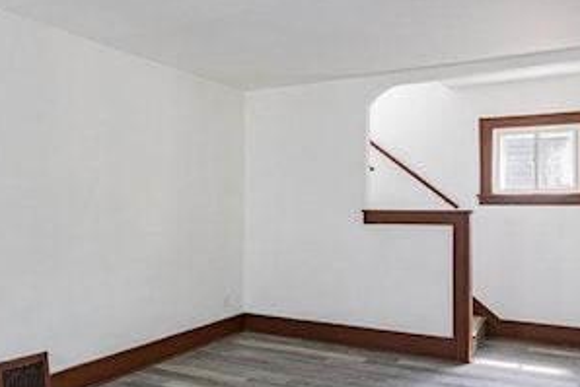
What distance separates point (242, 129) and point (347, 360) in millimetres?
2535

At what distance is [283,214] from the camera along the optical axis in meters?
6.13

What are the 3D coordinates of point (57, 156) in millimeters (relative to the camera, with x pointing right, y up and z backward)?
(-1554, 252, -3812)

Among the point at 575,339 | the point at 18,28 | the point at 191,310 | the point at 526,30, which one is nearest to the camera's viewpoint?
the point at 18,28

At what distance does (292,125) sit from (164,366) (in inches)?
106

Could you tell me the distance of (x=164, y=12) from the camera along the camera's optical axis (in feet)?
11.8

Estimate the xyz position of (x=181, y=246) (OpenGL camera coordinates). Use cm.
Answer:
(-96, -47, -522)

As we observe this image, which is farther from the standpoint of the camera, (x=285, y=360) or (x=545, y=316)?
(x=545, y=316)

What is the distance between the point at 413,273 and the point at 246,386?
6.62ft

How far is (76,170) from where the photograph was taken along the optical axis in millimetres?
3985

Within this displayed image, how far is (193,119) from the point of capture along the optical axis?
5.43m

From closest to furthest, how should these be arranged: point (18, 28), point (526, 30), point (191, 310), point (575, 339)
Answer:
point (18, 28), point (526, 30), point (191, 310), point (575, 339)

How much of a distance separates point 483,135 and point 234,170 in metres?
2.60

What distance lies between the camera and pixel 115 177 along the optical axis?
440cm

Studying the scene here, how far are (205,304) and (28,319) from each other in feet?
7.27

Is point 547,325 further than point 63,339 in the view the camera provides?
Yes

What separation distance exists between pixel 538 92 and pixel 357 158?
205 cm

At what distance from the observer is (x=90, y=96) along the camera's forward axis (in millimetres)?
4140

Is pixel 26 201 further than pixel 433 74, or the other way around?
pixel 433 74

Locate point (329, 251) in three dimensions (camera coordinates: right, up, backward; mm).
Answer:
(342, -565, -5935)

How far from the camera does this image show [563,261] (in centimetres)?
652

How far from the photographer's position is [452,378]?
4.89m

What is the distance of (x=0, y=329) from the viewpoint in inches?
132
